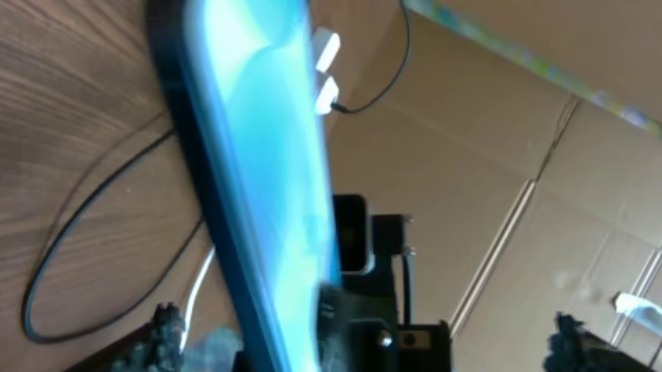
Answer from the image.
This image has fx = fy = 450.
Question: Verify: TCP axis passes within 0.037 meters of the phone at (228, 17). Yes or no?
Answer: no

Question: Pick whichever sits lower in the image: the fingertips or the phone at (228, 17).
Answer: the fingertips

